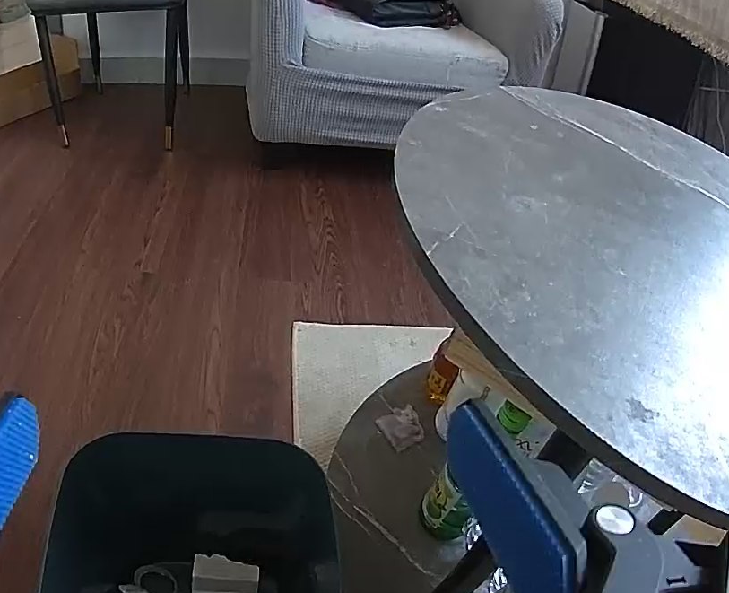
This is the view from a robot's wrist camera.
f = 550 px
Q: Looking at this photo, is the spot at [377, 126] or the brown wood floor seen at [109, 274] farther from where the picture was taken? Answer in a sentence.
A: The spot at [377, 126] is further.
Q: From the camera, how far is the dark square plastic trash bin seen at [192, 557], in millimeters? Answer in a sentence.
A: The camera is 603 mm from the dark square plastic trash bin seen at [192, 557].
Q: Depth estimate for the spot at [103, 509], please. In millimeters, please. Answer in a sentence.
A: It's about 465 mm away.
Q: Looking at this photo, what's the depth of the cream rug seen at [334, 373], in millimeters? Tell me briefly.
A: Estimated at 892 mm.
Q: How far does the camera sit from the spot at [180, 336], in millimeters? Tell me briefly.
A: About 891 mm from the camera.
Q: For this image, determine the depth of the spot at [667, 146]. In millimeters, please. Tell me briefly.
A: Close to 491 mm.
